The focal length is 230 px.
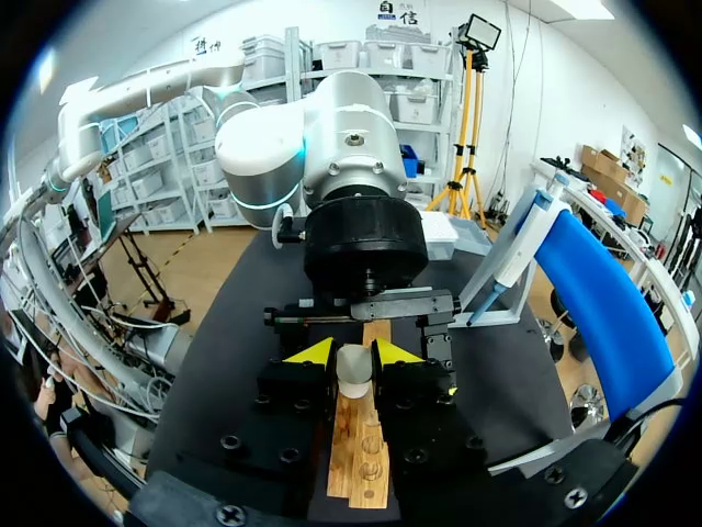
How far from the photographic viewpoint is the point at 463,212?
174.8 centimetres

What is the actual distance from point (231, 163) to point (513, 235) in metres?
0.347

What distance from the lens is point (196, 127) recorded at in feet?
4.967

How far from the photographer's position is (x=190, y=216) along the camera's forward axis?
6.674ft

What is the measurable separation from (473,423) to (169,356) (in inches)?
46.06

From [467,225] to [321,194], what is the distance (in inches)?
21.75

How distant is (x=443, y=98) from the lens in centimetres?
154.0

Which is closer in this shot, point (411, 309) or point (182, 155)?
point (411, 309)

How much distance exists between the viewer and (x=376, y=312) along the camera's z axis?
151 millimetres

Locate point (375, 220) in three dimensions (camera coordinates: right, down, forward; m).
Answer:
(0.009, -0.016, 0.104)

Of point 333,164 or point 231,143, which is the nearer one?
point 333,164

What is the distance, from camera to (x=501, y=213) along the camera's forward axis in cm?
217.8

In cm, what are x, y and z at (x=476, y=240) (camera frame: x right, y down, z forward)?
(32.1, -4.2, 55.6)

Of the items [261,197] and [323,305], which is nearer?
[323,305]

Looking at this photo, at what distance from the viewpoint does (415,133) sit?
194.0 centimetres

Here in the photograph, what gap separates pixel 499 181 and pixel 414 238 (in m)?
2.651

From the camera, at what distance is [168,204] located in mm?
2109
